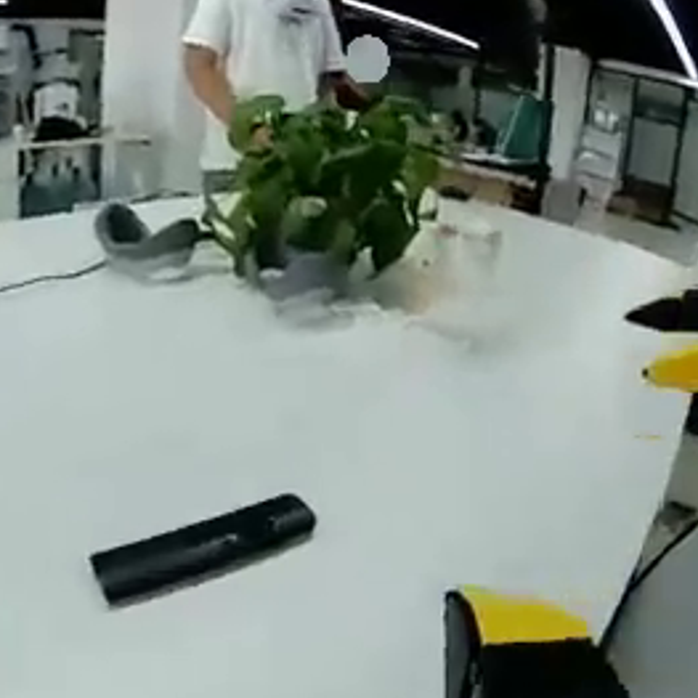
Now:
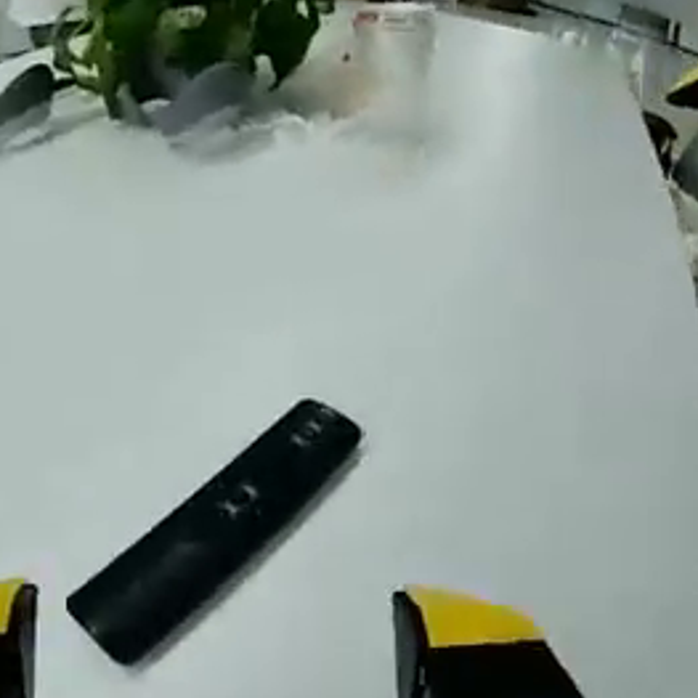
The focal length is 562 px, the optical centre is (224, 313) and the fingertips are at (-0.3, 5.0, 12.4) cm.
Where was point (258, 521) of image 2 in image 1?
[227, 551]
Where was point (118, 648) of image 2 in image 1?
[111, 591]
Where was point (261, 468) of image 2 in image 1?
[239, 524]
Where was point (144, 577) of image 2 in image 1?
[146, 559]
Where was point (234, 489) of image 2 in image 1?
[219, 531]
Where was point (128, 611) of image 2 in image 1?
[129, 575]
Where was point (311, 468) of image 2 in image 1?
[275, 533]
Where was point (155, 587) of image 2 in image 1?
[148, 566]
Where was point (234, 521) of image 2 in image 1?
[214, 548]
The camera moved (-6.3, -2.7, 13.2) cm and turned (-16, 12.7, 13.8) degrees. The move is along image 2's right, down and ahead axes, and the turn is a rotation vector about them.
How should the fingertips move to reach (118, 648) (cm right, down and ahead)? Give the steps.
Same point in image 1: (111, 591)
Lens distortion: large, but it mostly cancels out here
Without the rotation = (111, 591) rotated by (16, -12.7, -13.8) degrees = (43, 458)
Parallax in y = 458 - 648 = -190 px
Pixels from centre = 458 - 313 = 145 px
Depth = (focal length * move down - pixels from centre * move ahead) / parallax = (562 * (-2.7) - 145 * 13.2) / (-190) = (-1517.4 - 1914) / (-190) = -3431.4 / (-190) = 18.1 cm
Right of the camera: about -4.0 cm
Down from the camera: about 12.6 cm
From the fingertips = (right, down, depth) - fingertips = (-4.0, 12.6, 18.1) - (-0.3, 5.0, 12.4) = (-3.7, 7.6, 5.7) cm
Would closing now pinch that exact spot? no
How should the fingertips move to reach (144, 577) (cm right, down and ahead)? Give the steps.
Same point in image 1: (146, 559)
Lens distortion: large, but it mostly cancels out here
Without the rotation = (146, 559) rotated by (16, -12.7, -13.8) degrees = (67, 421)
Parallax in y = 421 - 577 = -156 px
Pixels from centre = 421 - 313 = 108 px
Depth = (focal length * move down - pixels from centre * move ahead) / parallax = (562 * (-2.7) - 108 * 13.2) / (-156) = (-1517.4 - 1425.6) / (-156) = -2943 / (-156) = 18.9 cm
Right of the camera: about -2.9 cm
Down from the camera: about 9.7 cm
From the fingertips = (right, down, depth) - fingertips = (-2.9, 9.7, 18.9) - (-0.3, 5.0, 12.4) = (-2.6, 4.7, 6.5) cm
Would closing now pinch that exact spot? no
